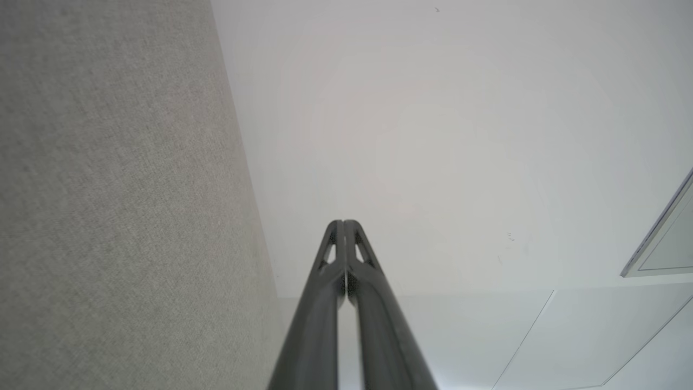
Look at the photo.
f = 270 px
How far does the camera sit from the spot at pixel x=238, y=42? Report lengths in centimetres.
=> Somewhere near 47.8 centimetres.
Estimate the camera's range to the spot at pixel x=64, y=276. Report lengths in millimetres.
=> Close to 135 millimetres.
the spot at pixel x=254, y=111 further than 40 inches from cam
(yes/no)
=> no
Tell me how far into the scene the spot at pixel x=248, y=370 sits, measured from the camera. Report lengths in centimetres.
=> 36.5 centimetres.
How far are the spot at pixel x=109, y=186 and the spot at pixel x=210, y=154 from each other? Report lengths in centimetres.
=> Close to 12.7 centimetres.
